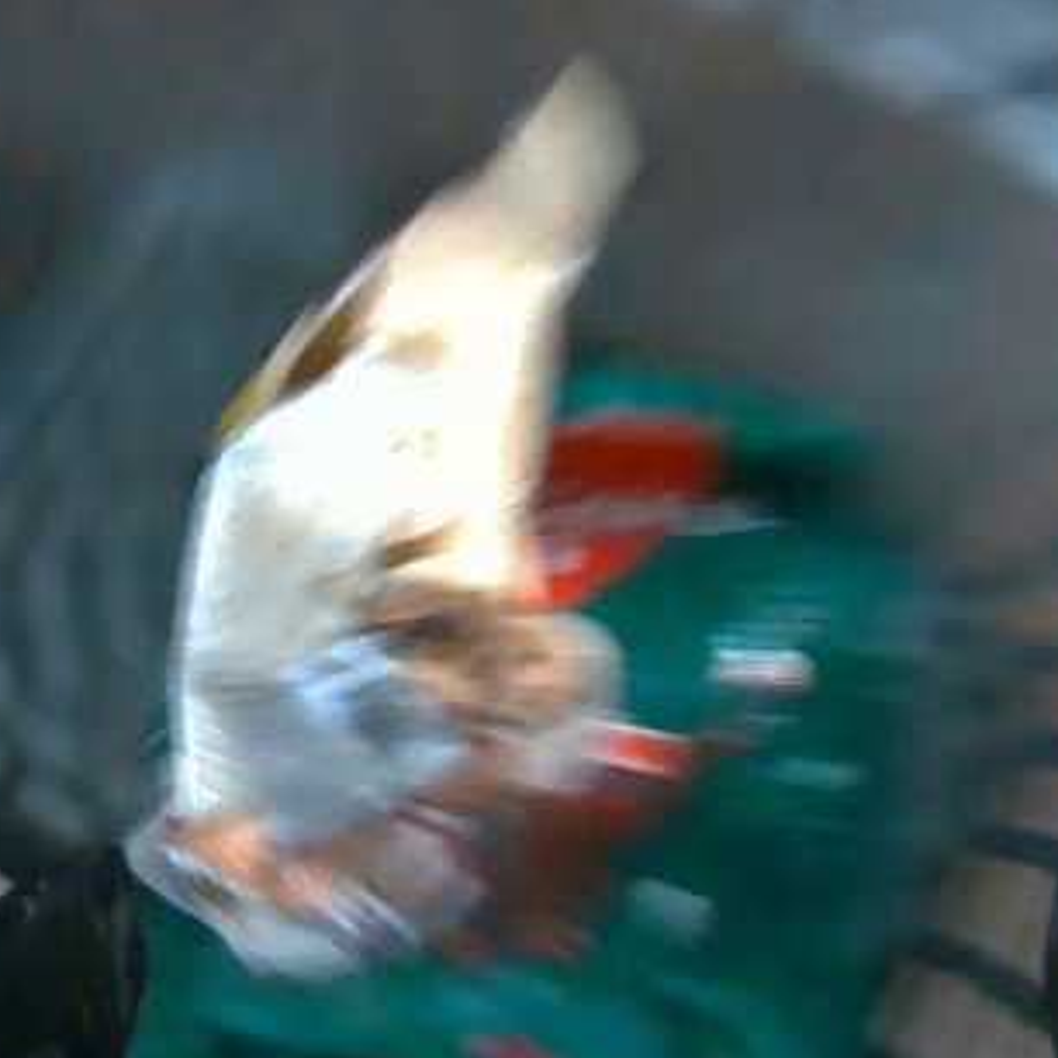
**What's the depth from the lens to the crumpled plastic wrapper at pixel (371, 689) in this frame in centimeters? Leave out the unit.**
28.3

